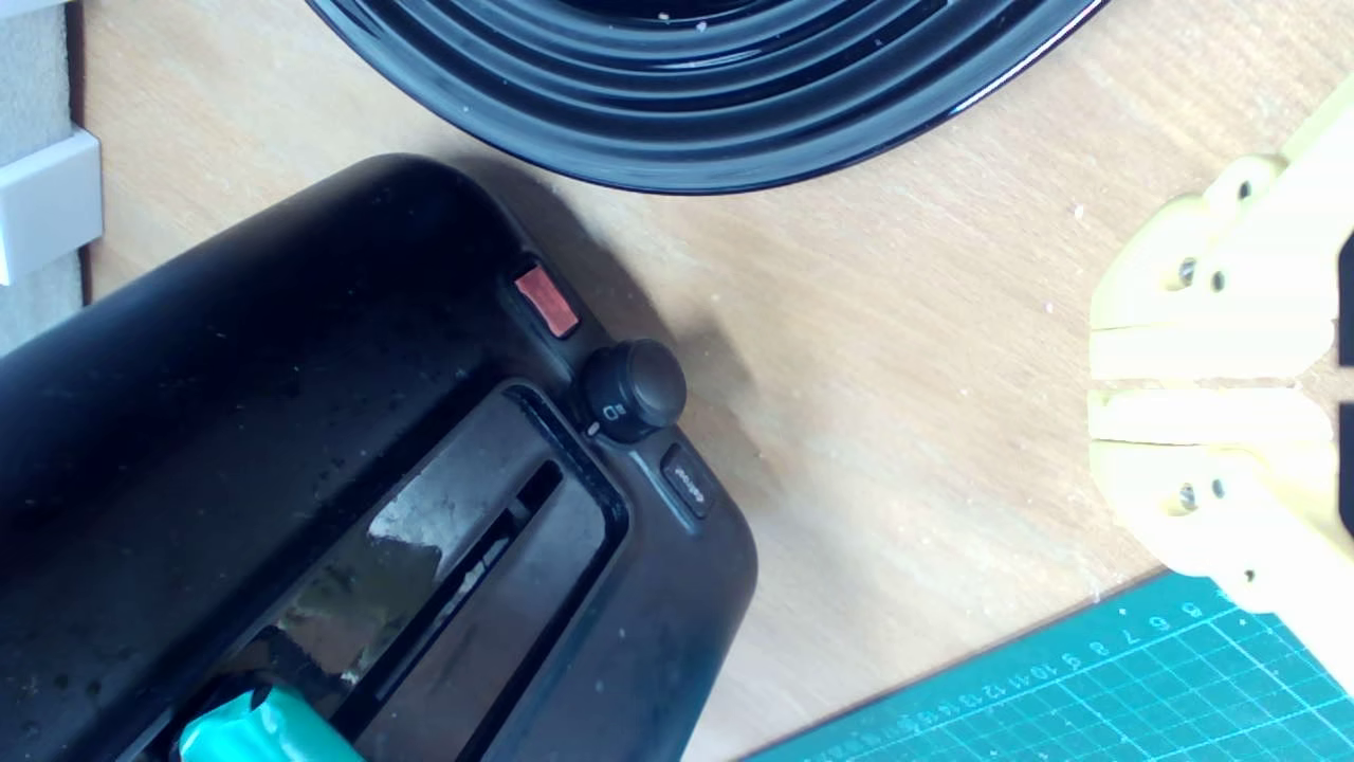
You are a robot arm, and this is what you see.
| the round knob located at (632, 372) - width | 1.4 in |
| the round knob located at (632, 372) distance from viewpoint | 10.8 in |
